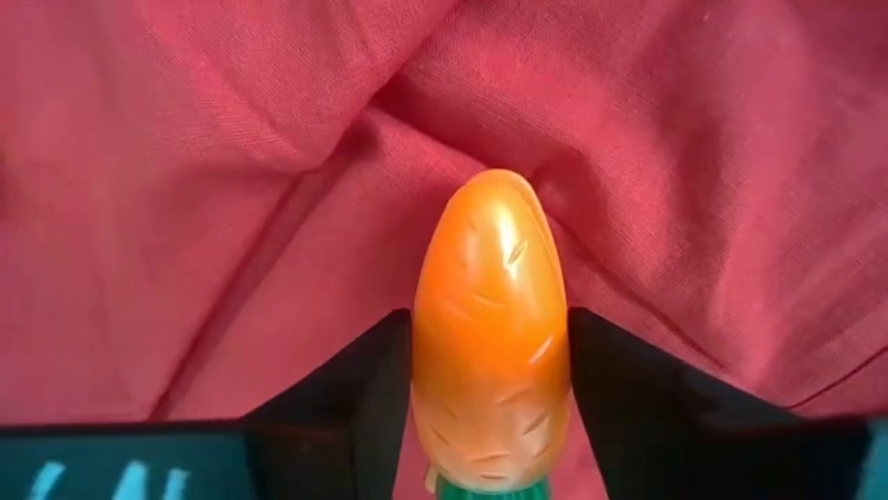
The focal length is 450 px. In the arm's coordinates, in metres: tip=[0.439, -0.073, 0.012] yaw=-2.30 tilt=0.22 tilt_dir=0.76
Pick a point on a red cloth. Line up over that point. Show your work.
Red cloth: at (244, 140)
Where the gripper would land: (495, 326)
Offset right in the picture ≈ -0.053 m
Offset up in the picture ≈ 0.044 m
Picture right, in the arm's axes = (cos(yaw), sin(yaw)) = (cos(-2.30), sin(-2.30)) = (-0.666, -0.746)
Picture up, in the arm's axes = (-sin(yaw), cos(yaw)) = (0.746, -0.666)
Move = offset right × picture right + offset up × picture up = -0.053 × (-0.666, -0.746) + 0.044 × (0.746, -0.666) = (0.068, 0.010) m
Target = tip + move = (0.439, -0.073) + (0.068, 0.010) = (0.507, -0.063) m
Length of the move = √(0.068² + 0.010²) = 0.069 m
Already lined up (within 0.02 m)? 0.069 ≥ 0.02, so no
